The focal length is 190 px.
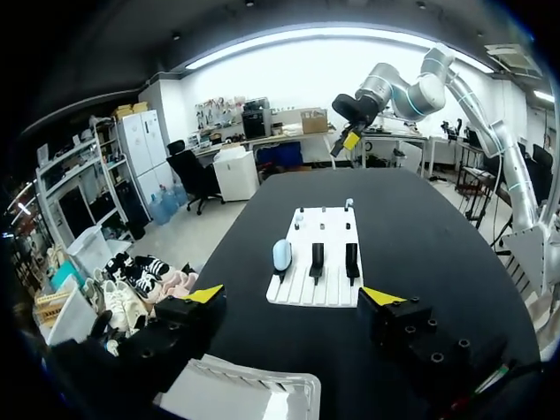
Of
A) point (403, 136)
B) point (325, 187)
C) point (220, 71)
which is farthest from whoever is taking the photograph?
point (220, 71)

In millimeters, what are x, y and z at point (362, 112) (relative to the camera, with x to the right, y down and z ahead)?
(193, -240, 377)

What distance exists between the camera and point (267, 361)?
0.629 ft

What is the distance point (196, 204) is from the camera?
290.0cm

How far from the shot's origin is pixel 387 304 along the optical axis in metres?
0.065

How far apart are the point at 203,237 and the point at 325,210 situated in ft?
6.003

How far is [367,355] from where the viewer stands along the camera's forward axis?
16.7 centimetres

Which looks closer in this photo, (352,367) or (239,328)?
(352,367)

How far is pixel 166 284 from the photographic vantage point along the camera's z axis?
0.574m

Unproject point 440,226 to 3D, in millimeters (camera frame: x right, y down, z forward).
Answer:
(406, 37, 346)

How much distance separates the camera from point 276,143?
2.993m

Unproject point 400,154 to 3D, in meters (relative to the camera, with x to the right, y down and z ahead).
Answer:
(1.976, -0.965, 2.548)

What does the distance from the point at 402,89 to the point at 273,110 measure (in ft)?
9.415

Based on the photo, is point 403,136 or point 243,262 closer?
point 243,262

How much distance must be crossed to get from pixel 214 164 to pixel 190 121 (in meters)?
1.894

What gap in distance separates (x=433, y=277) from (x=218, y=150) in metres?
3.157

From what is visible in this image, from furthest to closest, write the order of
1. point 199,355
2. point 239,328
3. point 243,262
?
point 243,262
point 239,328
point 199,355

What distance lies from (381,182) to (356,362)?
2.030 ft

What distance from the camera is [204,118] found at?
3219mm

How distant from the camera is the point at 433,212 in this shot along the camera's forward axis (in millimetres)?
401

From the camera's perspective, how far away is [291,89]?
2.651 meters

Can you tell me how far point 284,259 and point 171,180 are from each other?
360.5 cm

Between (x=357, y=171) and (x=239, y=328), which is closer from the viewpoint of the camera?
(x=239, y=328)
